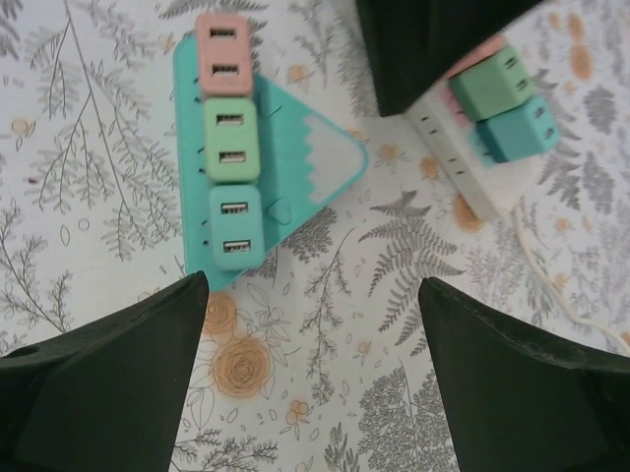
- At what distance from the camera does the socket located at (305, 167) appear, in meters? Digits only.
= 0.237
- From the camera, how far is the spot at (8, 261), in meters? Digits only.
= 0.208
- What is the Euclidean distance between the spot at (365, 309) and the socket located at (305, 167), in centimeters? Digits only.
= 12.5
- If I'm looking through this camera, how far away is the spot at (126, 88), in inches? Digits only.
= 9.4
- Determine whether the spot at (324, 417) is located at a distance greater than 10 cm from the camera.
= yep
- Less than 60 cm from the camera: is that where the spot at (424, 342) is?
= yep
